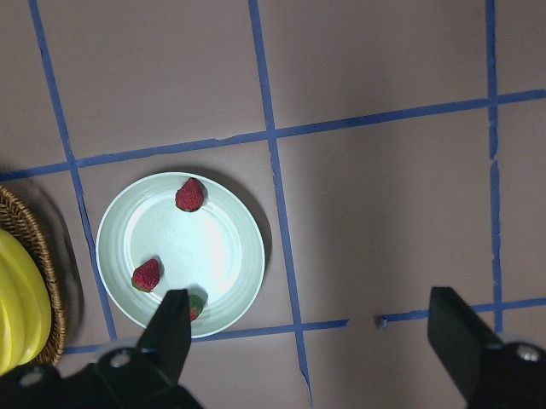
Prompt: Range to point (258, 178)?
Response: Around 45.7cm

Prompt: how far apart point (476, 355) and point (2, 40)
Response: Around 54.1cm

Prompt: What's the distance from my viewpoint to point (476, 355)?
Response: Around 11.0cm

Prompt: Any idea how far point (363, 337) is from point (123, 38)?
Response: Around 44.4cm

